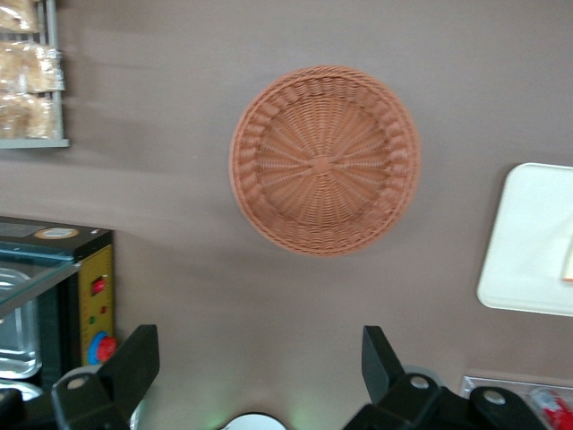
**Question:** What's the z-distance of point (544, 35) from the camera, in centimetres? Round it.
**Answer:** 53 centimetres

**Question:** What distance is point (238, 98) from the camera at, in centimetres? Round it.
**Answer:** 57 centimetres

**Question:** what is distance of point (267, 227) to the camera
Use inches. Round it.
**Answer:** 22 inches

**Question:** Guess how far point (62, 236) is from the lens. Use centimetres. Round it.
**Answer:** 56 centimetres

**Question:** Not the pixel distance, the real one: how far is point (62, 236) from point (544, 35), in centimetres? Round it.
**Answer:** 82 centimetres

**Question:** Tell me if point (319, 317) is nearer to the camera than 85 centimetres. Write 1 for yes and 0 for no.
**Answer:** 1

